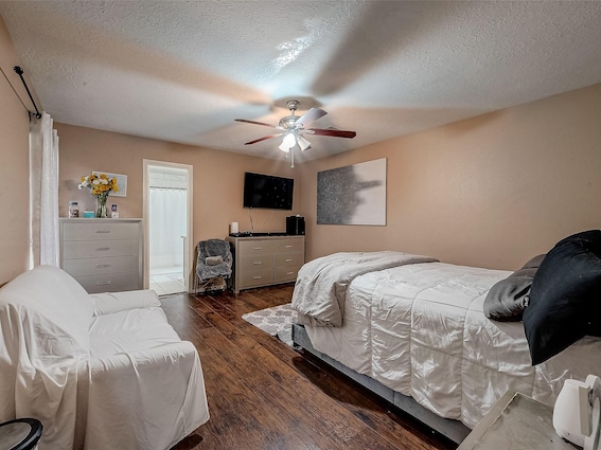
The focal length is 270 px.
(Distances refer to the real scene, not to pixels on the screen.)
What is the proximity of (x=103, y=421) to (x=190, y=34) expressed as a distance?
2.22m

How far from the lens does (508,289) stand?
1458 millimetres

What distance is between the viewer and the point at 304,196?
5564 mm

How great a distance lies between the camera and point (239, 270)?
441cm

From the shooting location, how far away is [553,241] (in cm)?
271

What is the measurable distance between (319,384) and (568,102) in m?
3.36

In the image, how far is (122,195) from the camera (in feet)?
12.2

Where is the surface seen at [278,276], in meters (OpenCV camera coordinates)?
(-0.42, 0.95, 4.92)

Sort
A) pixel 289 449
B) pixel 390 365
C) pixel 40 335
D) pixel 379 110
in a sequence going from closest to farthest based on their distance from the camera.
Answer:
pixel 40 335, pixel 289 449, pixel 390 365, pixel 379 110

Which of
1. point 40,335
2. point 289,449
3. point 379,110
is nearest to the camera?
point 40,335

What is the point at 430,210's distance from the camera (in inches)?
143

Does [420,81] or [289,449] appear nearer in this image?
[289,449]

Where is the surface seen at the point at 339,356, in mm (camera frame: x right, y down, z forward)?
(300, 1025, 2113)

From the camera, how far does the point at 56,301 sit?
1.46 meters

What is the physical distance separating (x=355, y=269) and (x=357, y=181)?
2547 mm

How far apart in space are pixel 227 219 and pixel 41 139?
281cm

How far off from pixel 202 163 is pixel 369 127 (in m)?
2.72

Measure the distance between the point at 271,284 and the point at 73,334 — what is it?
12.0ft

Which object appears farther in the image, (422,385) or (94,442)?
(422,385)

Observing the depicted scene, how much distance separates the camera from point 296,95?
262 centimetres

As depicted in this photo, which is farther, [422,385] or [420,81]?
[420,81]

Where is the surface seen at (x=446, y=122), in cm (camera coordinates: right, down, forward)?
(178, -126, 337)

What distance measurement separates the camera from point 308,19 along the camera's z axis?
5.32 ft
